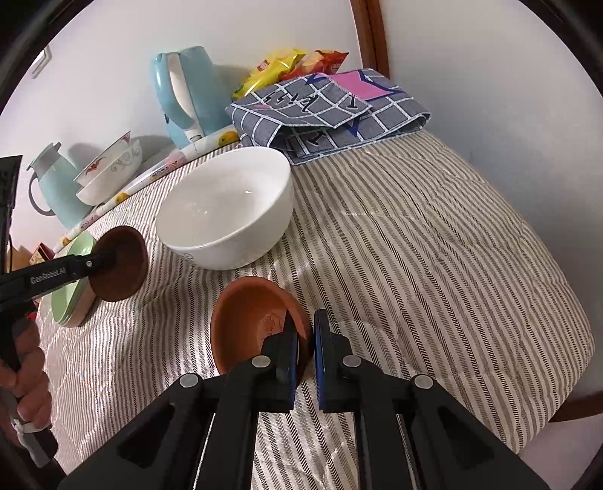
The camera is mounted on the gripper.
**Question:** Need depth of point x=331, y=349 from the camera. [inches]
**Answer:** 3.4

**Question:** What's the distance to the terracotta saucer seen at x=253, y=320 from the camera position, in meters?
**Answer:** 0.129

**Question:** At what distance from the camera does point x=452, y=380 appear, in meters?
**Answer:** 0.112

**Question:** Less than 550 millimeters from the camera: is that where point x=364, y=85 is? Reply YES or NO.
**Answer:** YES

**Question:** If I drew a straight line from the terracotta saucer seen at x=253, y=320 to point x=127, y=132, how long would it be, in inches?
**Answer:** 19.9

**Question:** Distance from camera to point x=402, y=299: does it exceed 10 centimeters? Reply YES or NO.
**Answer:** YES

